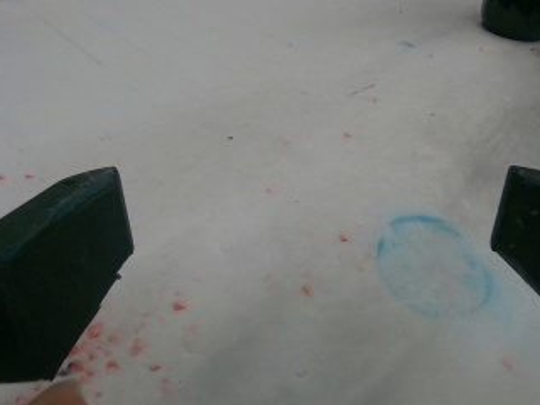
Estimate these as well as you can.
Q1. How far off is point (215, 299) from whoever took this picture?
A1. About 16.8 centimeters

Q2. When you look at this picture and think about how far things are from the camera, which would you say is nearer, point (80, 356) or point (135, 307)?
A2. Point (80, 356)

Q3. Looking at this photo, what's the depth of point (172, 382)?
A3. About 14.3 centimeters

Q4. dist point (215, 299) to point (135, 307)?
A4. About 3.4 centimeters

